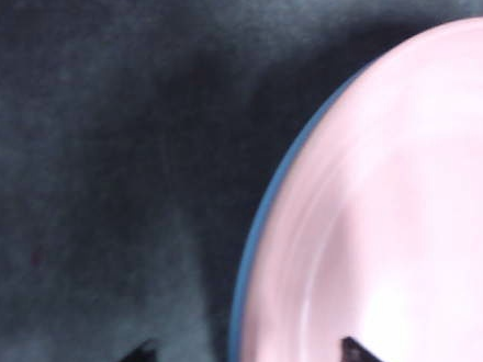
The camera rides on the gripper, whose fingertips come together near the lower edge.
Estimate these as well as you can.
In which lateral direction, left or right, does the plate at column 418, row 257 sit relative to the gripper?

right

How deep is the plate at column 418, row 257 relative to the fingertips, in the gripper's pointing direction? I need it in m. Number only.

0.056

